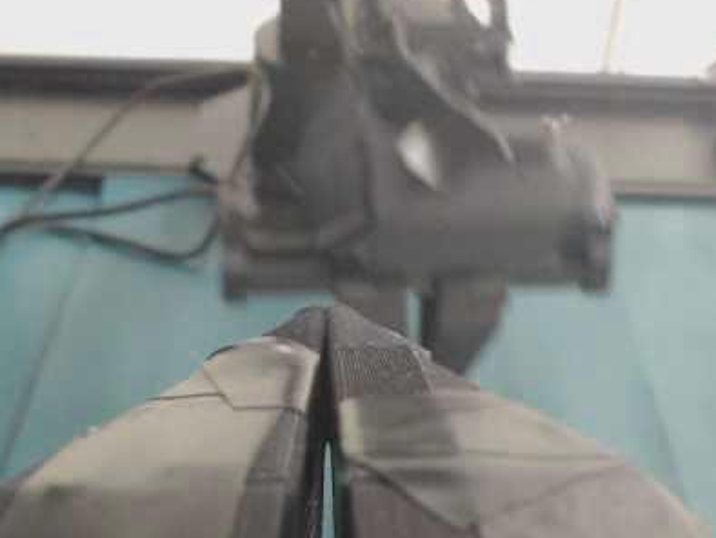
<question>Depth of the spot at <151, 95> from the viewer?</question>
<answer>From the look of it, the spot at <151, 95> is 0.905 metres from the camera.</answer>
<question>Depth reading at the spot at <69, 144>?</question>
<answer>Measured from the camera, the spot at <69, 144> is 0.838 metres away.</answer>
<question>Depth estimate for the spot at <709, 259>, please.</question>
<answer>The camera sees the spot at <709, 259> at a depth of 0.751 metres.</answer>
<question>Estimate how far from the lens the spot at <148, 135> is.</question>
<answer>In this image, the depth of the spot at <148, 135> is roughly 0.852 metres.</answer>
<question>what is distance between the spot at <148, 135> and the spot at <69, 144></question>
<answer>The actual distance between the spot at <148, 135> and the spot at <69, 144> is close to 0.057 metres.</answer>
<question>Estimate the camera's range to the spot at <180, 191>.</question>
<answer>Relative to the camera, the spot at <180, 191> sits at a depth of 0.787 metres.</answer>
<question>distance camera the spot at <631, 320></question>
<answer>Looking through the camera, the spot at <631, 320> is about 0.691 metres away.</answer>
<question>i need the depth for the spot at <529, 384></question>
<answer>The depth of the spot at <529, 384> is 0.637 metres.</answer>
